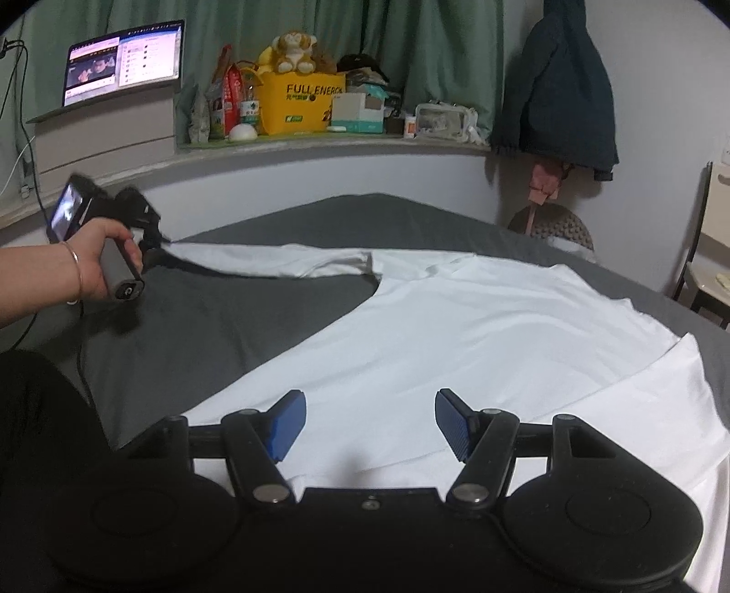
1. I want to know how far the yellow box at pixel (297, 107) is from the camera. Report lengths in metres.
Close to 0.956 m.
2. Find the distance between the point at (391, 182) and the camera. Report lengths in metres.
That's 0.922 m.
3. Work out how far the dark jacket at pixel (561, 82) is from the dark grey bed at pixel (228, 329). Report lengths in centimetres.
That's roughly 148.6 cm.
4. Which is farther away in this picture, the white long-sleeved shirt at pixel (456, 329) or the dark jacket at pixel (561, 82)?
Probably the dark jacket.
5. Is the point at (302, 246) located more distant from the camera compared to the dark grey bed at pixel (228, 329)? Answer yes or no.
yes
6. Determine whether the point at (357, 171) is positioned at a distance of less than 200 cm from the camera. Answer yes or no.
yes
